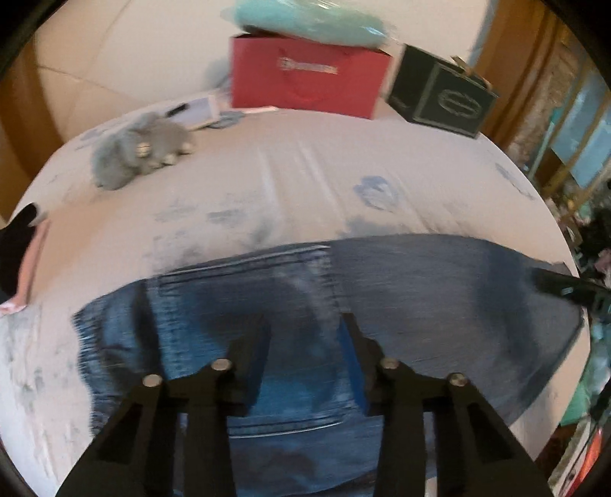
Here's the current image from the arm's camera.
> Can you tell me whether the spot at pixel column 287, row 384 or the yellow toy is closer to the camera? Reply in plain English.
No yellow toy in view, so I can't say.
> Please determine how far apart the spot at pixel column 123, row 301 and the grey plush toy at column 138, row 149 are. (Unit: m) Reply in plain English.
Roughly 0.211 m in a straight line.
